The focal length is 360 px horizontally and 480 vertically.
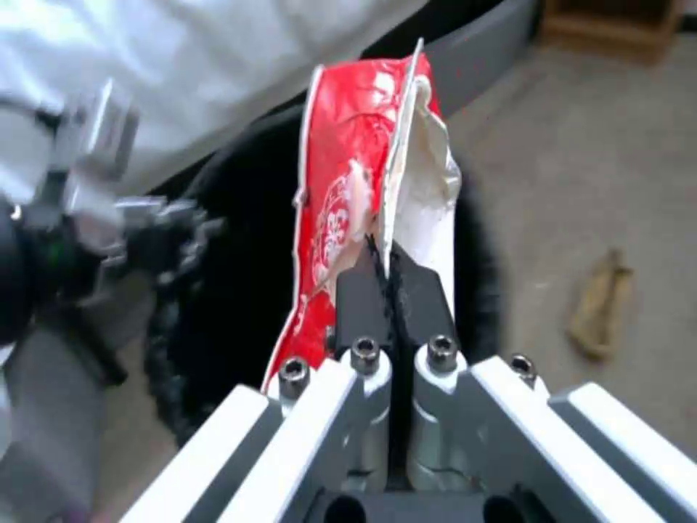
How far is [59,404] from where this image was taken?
0.576 meters

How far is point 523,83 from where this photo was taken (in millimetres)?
1241

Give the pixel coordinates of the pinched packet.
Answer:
(338,196)

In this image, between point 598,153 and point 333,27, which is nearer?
point 333,27

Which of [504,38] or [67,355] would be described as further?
[504,38]

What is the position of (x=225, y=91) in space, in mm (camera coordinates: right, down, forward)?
(-208, -212, 584)

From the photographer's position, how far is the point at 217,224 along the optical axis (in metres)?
0.315

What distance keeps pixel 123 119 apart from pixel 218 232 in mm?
99

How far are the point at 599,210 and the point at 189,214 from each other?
2.985 feet

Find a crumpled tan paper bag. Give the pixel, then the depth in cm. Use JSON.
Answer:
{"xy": [599, 305], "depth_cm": 64.4}

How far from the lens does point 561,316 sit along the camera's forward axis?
0.682 meters

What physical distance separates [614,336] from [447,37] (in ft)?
2.519

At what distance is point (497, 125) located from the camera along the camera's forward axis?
1103 mm

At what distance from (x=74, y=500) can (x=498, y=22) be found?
1.393 metres

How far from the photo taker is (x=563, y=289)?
0.717 m

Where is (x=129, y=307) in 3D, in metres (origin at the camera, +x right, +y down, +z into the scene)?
(-0.455, 0.070, 0.723)

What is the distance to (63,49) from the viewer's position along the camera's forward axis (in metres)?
0.444

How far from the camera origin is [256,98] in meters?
0.627
